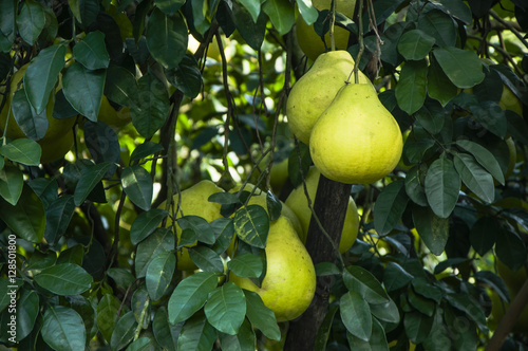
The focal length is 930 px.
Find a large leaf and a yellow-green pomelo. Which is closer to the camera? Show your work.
Large leaf: pixel (43, 75), depth ≈ 139.2 cm
Yellow-green pomelo: pixel (284, 273), depth ≈ 153.8 cm
Depths: 139.2 < 153.8
Closer: large leaf
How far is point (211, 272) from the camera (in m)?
1.447
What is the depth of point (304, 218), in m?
1.864
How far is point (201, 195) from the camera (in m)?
1.754
